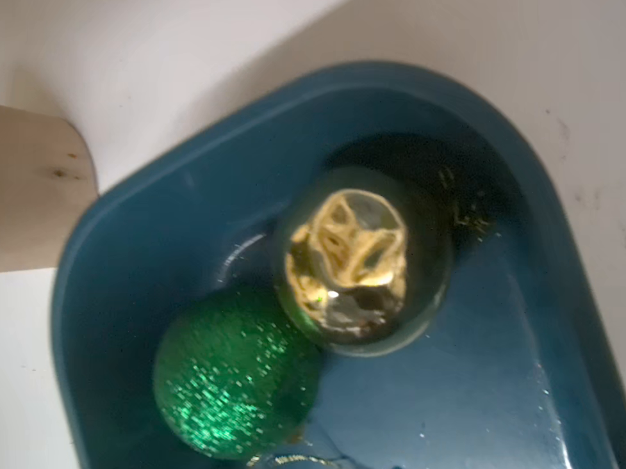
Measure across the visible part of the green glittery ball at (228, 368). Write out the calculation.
True span ≈ 5.7 cm
Edge pixels: (183, 312), (286, 440)
Span in the image = √((286 − 183)² + (440 − 312)²) = 164 px
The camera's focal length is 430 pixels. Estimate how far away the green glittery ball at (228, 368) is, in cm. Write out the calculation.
Distance from the camera = focal length × true span ÷ span in the image = 430 × 5.7 ÷ 164 = 14.9 cm
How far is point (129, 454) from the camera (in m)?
0.16
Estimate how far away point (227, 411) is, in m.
0.15
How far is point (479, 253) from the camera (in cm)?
15.6
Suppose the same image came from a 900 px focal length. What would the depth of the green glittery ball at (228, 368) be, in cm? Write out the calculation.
Distance from the camera = focal length × true span ÷ span in the image = 900 × 5.7 ÷ 164 = 31.3 cm
